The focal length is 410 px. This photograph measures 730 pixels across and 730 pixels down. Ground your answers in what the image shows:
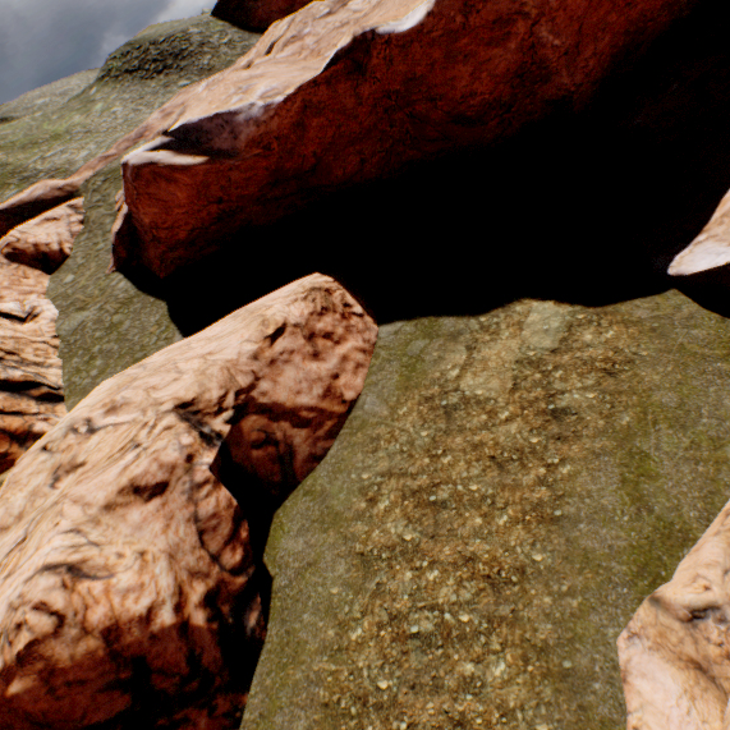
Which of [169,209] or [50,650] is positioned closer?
[50,650]

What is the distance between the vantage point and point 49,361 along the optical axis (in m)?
19.6

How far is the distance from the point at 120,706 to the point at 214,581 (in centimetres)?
254

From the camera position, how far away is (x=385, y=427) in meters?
12.8

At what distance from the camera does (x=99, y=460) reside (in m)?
11.2

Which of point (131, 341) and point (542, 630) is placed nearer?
point (542, 630)

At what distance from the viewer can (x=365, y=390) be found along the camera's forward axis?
45.6 ft

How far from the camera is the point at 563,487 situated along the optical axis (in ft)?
33.6

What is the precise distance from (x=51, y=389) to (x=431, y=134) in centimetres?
2048

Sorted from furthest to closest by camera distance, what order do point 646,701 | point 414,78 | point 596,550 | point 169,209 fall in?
point 169,209 → point 414,78 → point 596,550 → point 646,701

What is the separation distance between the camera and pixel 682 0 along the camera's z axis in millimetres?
18455

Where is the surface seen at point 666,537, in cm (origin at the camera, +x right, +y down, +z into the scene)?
(673, 384, 900)

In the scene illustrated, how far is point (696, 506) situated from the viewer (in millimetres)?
9185

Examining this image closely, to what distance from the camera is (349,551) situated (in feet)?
35.0

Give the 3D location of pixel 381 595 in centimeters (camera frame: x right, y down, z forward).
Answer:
(41, 545, 983)

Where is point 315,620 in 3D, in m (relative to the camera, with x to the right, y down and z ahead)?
(-1.16, 6.01, 9.80)

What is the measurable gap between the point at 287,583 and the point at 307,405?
4914 millimetres

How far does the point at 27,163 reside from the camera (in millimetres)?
38080

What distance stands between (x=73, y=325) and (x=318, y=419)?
646 inches

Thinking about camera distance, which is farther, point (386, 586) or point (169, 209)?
point (169, 209)

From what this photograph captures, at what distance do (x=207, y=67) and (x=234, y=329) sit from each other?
46086 mm

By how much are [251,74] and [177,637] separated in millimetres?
22373

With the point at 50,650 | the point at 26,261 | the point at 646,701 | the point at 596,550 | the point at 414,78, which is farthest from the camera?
the point at 26,261
